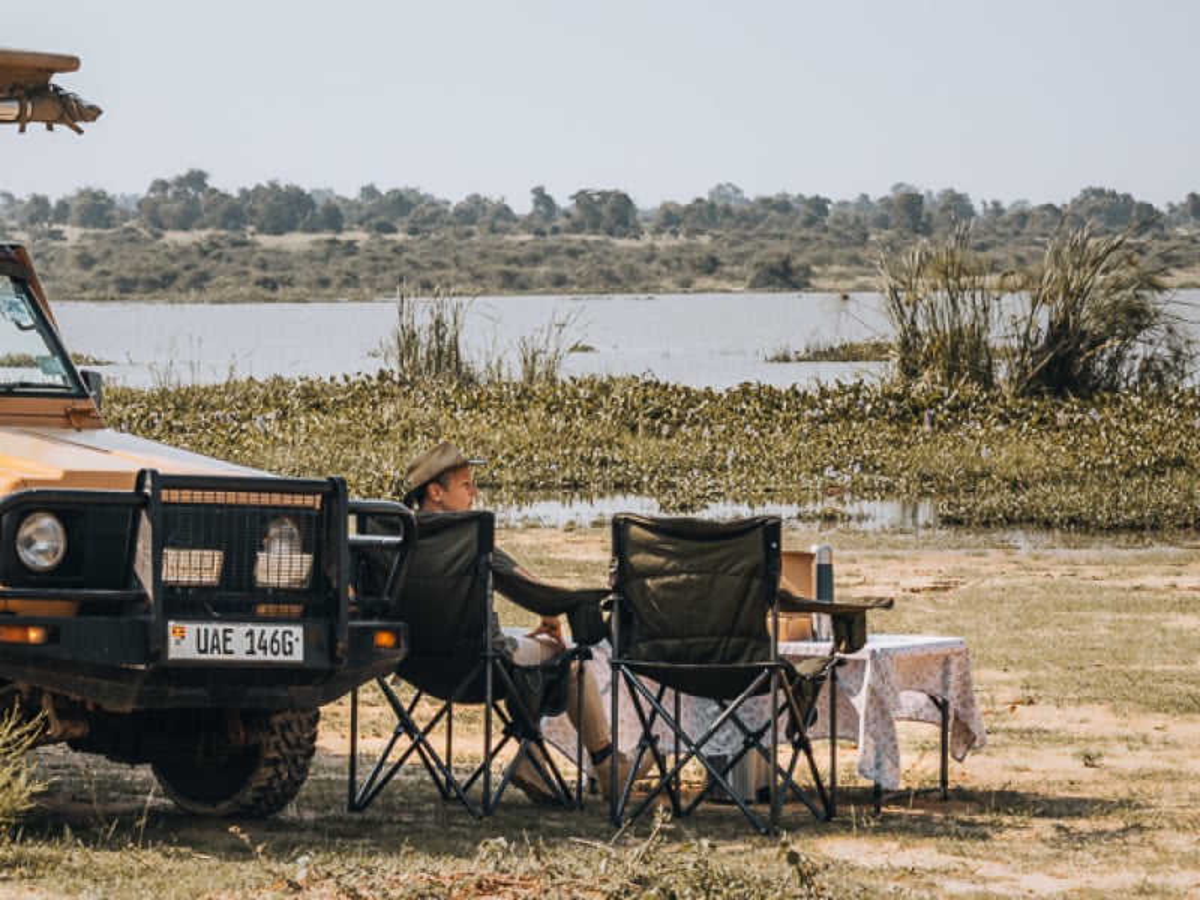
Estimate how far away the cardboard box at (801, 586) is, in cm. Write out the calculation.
Opposite edges: (797, 550), (796, 641)
Physical span ≈ 34.2 cm
Apparent span = √((797 − 796)² + (641 − 550)²) = 91 px
Focal length ≈ 4220 px
Depth = focal length × physical span / apparent span = 4220 × 34.2 / 91 = 1586.0 cm
